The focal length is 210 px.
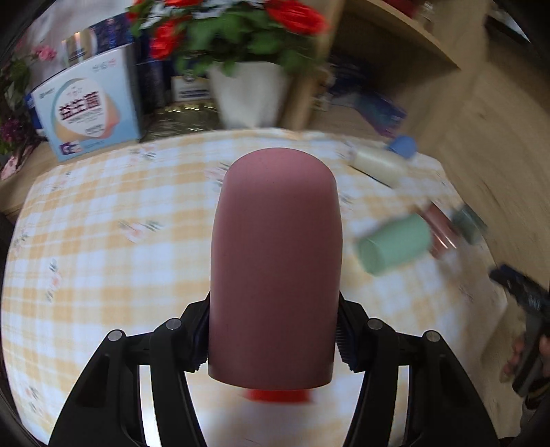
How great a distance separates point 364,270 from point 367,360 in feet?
0.764

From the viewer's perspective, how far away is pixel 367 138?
559 mm

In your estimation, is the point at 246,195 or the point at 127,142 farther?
the point at 127,142

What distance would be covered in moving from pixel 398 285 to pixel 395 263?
51 mm

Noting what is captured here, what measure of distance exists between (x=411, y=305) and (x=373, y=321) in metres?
0.259

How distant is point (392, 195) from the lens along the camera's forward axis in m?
0.385

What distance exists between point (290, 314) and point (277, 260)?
0.021m

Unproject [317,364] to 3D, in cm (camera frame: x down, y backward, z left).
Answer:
(5.4, -7.1, -1.7)

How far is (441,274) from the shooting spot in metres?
0.297

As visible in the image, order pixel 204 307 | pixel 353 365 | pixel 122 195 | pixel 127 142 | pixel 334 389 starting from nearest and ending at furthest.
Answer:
pixel 353 365 → pixel 204 307 → pixel 334 389 → pixel 122 195 → pixel 127 142

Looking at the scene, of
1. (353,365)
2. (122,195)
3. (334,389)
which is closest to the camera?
(353,365)

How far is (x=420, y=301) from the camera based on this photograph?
0.262m

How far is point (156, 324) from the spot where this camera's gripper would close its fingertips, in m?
0.162

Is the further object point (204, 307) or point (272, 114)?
point (272, 114)

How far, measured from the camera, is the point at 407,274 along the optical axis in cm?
28.5

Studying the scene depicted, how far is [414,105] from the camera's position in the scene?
47.4 centimetres

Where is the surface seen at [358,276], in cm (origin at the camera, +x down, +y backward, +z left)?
(6.6, -27.0, -11.7)

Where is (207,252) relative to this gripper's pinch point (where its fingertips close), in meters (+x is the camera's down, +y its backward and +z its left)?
(-0.005, -0.123, 0.083)

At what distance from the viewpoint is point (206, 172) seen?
0.328m

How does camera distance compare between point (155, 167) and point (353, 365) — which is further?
point (155, 167)

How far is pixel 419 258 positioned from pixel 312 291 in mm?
336

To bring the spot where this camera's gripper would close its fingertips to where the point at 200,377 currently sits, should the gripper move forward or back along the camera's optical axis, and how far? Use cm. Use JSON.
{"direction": "forward", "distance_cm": 4.2}

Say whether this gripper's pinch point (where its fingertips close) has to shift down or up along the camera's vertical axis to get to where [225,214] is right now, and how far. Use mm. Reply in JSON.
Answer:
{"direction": "up", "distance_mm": 41}

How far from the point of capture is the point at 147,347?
2.54 inches

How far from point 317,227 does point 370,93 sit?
754 millimetres

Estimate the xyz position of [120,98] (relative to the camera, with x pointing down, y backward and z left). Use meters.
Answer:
(-0.275, -0.296, 0.326)

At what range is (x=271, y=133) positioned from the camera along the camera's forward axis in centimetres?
40.3
